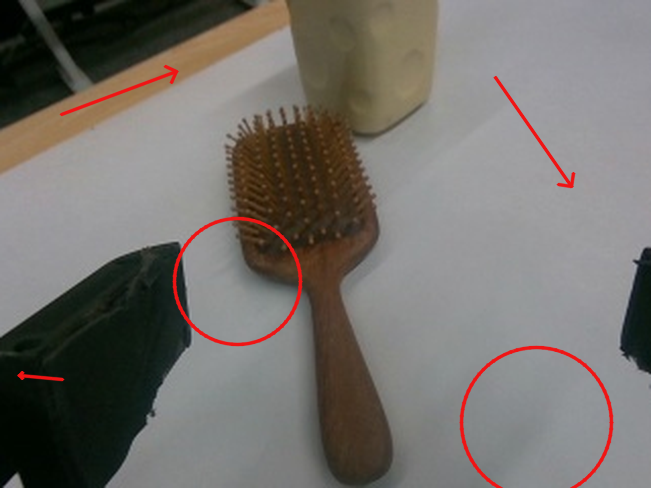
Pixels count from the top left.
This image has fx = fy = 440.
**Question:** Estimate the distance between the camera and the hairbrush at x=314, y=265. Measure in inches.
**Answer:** It's about 9.7 inches away.

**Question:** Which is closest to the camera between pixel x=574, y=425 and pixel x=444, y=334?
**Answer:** Pixel x=574, y=425 is the nearer one.

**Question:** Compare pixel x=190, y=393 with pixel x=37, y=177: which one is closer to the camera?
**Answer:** Pixel x=190, y=393 is closer to the camera.

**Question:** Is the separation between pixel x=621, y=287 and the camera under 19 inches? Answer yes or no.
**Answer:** yes

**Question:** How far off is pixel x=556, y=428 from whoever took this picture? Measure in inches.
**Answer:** That's 7.7 inches.

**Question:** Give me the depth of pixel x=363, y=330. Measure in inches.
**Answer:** The camera is 9.4 inches from pixel x=363, y=330.

